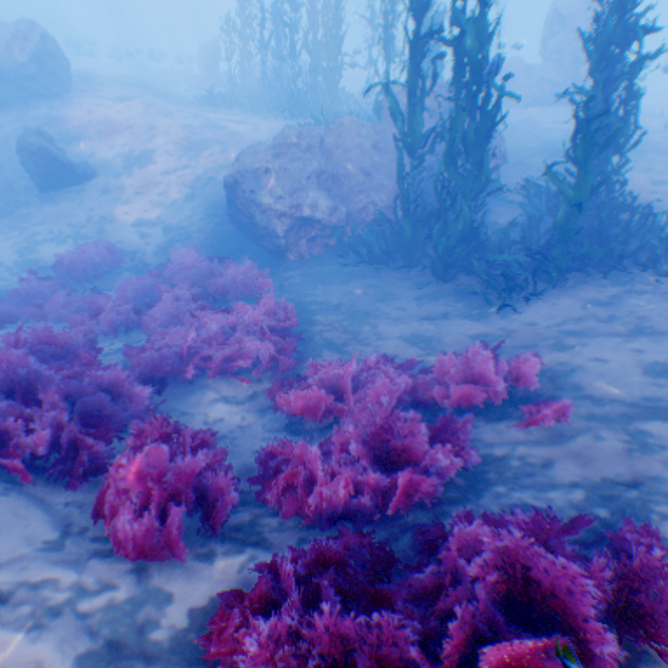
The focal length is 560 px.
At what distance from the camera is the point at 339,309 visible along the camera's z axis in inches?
372

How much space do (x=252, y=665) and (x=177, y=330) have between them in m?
5.61

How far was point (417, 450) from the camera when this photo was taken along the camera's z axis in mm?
4375

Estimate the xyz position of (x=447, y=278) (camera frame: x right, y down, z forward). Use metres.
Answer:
(1.95, -1.01, 9.87)

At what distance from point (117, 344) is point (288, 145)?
636cm

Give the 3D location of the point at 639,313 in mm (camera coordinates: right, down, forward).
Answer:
(4011, -315, 7695)

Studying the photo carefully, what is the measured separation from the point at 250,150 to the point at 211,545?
10292 mm

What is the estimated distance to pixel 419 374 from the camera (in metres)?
6.43

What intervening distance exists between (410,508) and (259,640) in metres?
2.11

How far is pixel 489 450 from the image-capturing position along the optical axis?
518cm

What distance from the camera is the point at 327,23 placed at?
18975 millimetres

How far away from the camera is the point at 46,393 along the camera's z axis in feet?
15.5

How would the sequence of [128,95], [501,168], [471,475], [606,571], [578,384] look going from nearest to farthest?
[606,571] → [471,475] → [578,384] → [501,168] → [128,95]

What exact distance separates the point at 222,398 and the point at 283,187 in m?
6.24

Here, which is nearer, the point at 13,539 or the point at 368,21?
the point at 13,539

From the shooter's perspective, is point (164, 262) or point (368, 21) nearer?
point (164, 262)

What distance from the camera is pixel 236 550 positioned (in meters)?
3.75

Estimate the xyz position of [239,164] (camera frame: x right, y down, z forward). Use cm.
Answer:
(-215, -384, 1220)

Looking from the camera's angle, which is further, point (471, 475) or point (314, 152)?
point (314, 152)

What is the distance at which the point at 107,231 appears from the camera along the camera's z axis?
45.4ft

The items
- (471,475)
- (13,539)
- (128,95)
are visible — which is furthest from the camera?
(128,95)

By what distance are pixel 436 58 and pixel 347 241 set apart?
3.67 meters

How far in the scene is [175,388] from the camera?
22.8 feet
